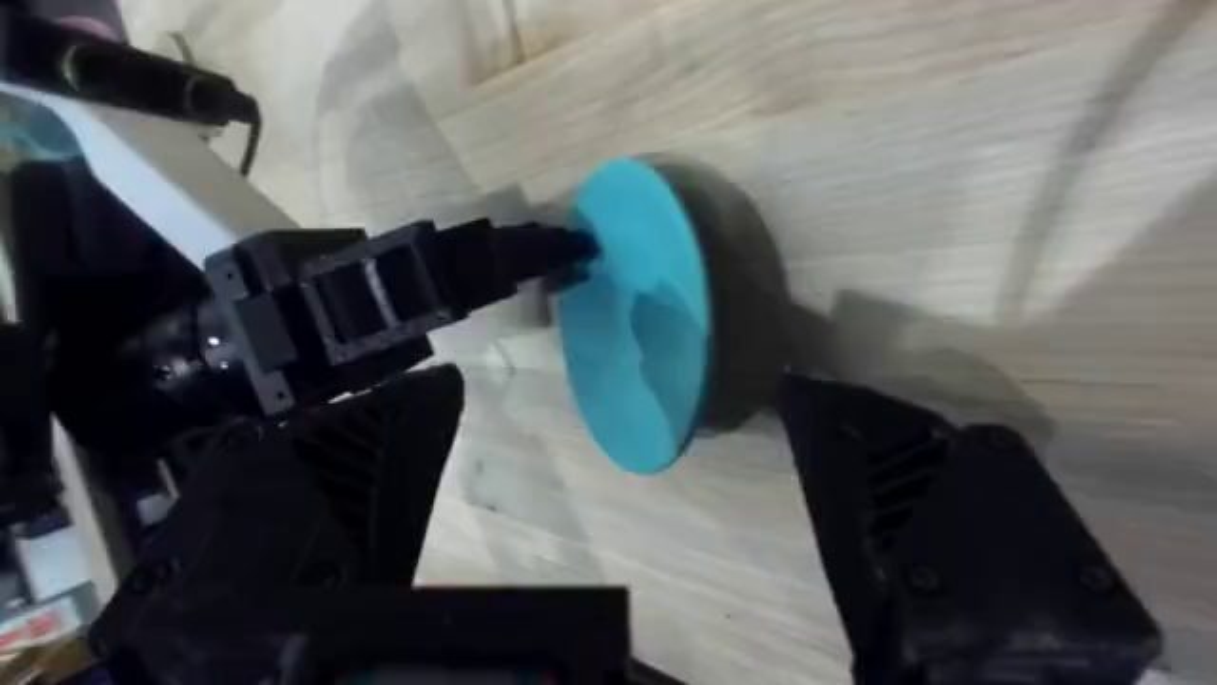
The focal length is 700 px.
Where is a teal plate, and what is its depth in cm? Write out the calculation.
Position in the image: (636, 311)
Endpoints: (634, 160), (634, 470)
Apparent size = 470 - 160 = 310 px
Real size ≈ 11.3 cm
Distance from the camera = focal length × real size / apparent size = 700 × 11.3 / 310 = 25.5 cm
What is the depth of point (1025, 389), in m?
0.18
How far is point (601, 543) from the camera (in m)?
0.35
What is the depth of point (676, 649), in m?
0.33
